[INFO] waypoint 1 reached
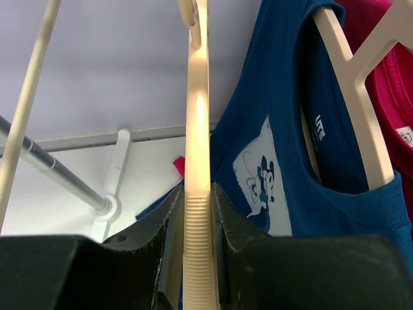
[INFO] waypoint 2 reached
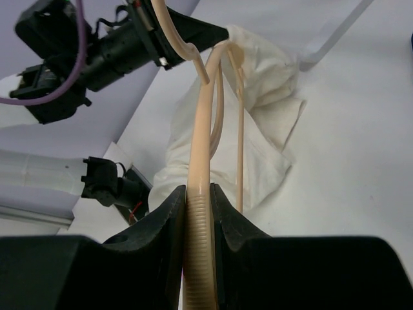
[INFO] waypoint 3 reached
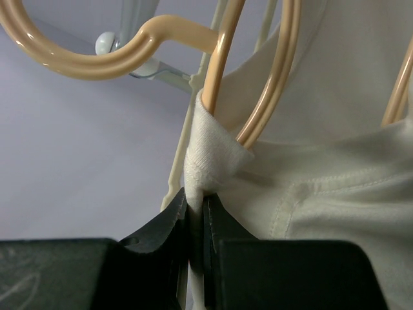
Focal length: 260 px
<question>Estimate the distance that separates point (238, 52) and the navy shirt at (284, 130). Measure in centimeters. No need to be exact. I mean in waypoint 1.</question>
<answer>24</answer>
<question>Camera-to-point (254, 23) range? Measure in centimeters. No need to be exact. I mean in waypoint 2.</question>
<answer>57</answer>
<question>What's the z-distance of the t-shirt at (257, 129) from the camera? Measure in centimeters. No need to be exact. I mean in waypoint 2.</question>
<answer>40</answer>
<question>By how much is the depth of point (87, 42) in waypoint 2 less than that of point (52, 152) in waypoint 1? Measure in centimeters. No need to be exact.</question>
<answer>27</answer>
